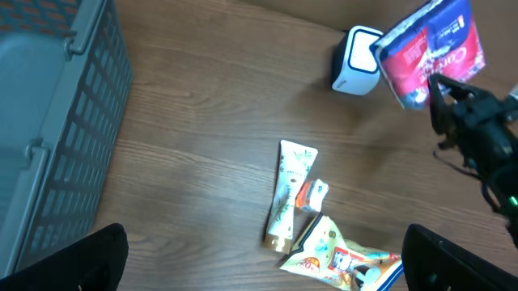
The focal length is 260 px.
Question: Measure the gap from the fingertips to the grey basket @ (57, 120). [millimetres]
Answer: Distance from the claw tips to the grey basket @ (57, 120) is estimated at 236 mm.

